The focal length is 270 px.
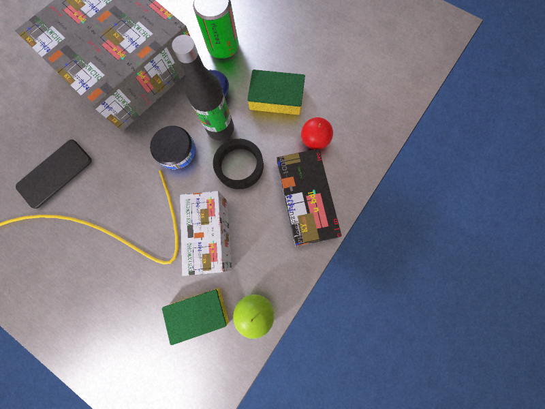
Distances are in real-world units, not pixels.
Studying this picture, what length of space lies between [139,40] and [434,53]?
62.6 cm

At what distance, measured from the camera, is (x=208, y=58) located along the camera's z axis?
24.65 inches

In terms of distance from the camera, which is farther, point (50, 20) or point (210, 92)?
point (50, 20)

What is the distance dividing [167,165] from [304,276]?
0.35 metres

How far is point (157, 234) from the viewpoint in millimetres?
546

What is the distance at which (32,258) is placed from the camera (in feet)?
1.78

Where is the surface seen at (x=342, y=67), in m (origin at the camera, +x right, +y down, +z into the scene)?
(0.156, -0.308, 0.612)

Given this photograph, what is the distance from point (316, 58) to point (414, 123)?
25.9 centimetres

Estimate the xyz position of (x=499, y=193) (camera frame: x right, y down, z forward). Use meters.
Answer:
(1.200, -0.056, 1.443)

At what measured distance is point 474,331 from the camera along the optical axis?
1.31m

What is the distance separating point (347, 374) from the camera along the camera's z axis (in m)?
1.29

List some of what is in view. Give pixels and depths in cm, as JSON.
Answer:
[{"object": "sponge", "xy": [195, 316], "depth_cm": 48.3}, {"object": "box", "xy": [110, 52], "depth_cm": 52.3}, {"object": "bottle", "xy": [203, 90], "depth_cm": 42.9}, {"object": "can", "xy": [172, 147], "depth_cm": 54.6}]

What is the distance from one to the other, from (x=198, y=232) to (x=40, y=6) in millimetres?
725

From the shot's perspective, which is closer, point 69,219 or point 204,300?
point 204,300

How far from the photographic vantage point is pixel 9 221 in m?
0.56

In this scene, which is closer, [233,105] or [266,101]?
[266,101]

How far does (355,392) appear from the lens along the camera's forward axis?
4.167ft

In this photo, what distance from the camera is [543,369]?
4.160 ft
